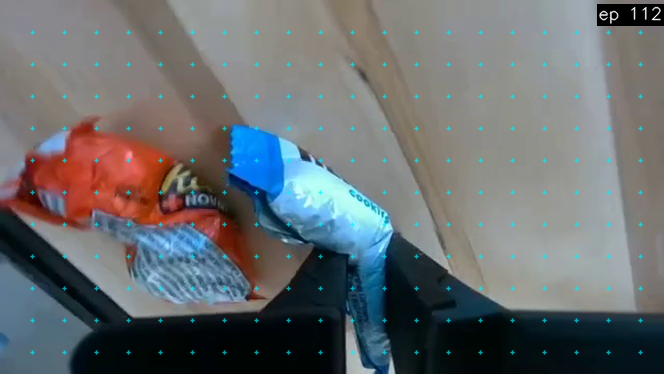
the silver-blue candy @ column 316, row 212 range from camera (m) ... 0.08
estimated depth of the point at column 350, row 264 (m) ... 0.08
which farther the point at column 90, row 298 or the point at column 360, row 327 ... point at column 90, row 298
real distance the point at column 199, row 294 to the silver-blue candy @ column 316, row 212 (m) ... 0.04
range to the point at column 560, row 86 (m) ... 0.08
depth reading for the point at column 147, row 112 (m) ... 0.09
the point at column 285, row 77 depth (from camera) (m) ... 0.08
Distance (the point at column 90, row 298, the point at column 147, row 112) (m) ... 0.09
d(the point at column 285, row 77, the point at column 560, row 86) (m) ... 0.06
